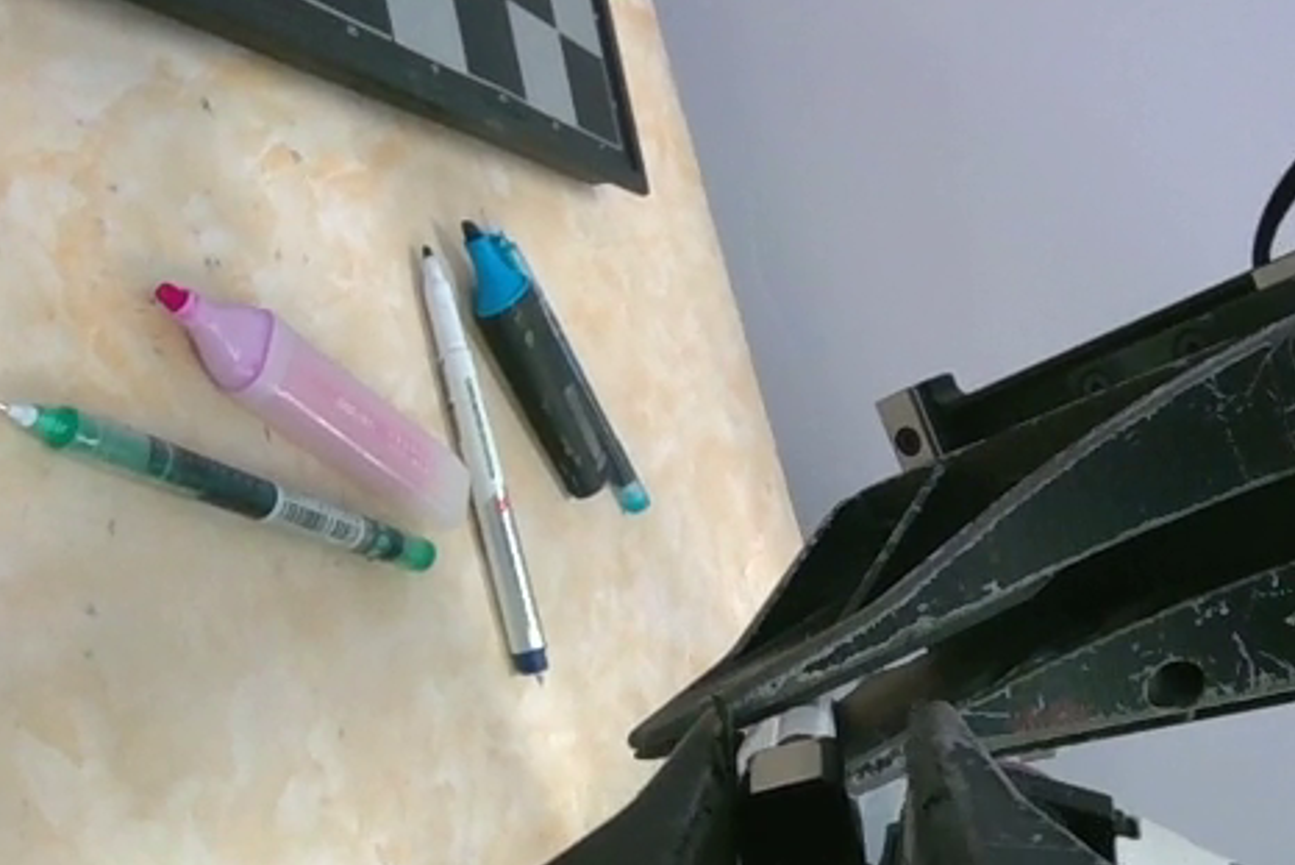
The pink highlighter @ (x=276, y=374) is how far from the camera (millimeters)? 278mm
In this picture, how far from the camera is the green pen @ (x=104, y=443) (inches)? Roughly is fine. 9in
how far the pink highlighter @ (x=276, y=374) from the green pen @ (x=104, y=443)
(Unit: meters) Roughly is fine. 0.05m
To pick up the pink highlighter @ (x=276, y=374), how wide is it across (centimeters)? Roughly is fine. 2cm
